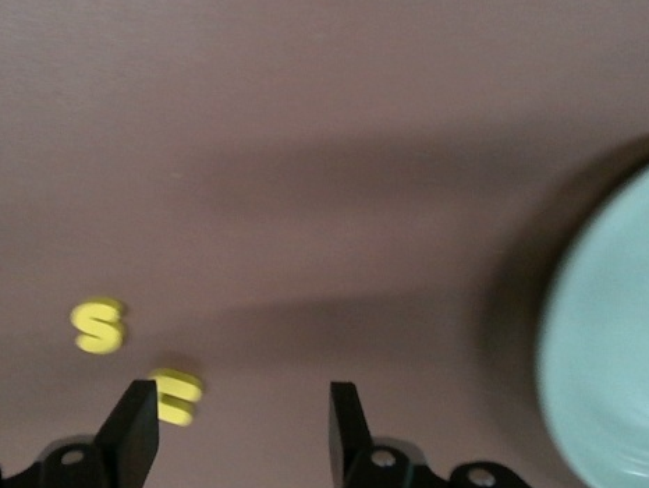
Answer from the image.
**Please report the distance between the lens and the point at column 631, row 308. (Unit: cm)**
I'd say 26.2 cm.

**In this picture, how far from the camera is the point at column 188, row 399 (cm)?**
About 25.3 cm.

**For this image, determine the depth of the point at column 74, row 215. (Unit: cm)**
I'd say 22.9 cm.

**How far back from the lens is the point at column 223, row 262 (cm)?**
Looks like 24.2 cm.

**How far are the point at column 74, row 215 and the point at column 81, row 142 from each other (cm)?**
It comes to 3.2 cm.

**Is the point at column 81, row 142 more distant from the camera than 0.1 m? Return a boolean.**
True

